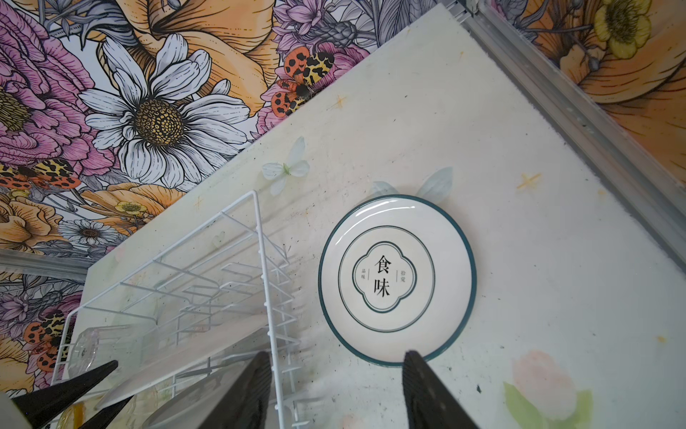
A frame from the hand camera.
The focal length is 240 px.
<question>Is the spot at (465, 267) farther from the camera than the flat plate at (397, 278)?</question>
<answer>nope</answer>
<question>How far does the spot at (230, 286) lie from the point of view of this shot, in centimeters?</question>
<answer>41.7cm</answer>
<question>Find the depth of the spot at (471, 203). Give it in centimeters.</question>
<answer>26.9cm</answer>
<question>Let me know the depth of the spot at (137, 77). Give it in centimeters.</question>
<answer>39.0cm</answer>
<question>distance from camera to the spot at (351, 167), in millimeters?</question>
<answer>367mm</answer>
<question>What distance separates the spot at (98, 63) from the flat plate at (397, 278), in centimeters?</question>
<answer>52.5cm</answer>
